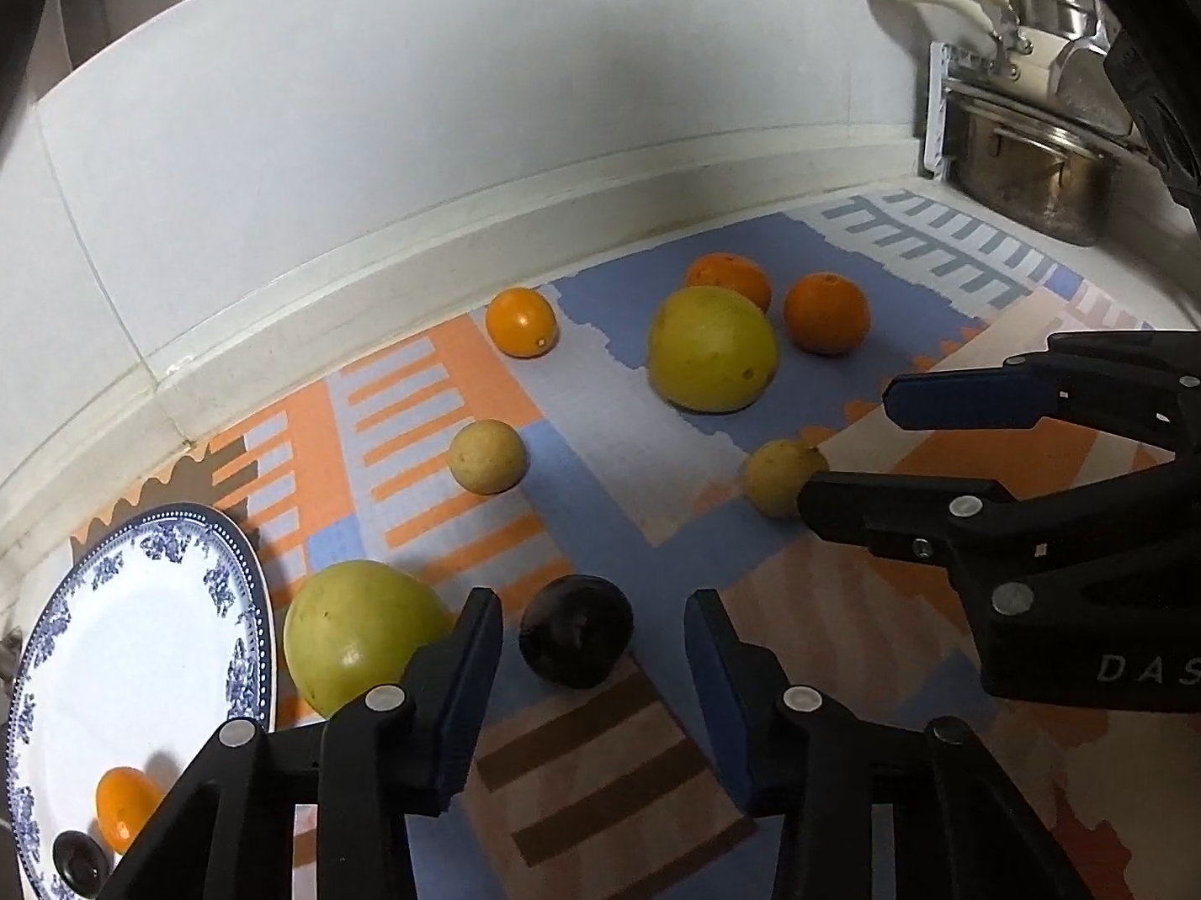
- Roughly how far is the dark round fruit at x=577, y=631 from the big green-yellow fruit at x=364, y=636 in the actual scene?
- 0.052 meters
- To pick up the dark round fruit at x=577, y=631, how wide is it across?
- 0.027 meters
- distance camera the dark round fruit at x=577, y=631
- 0.121 meters
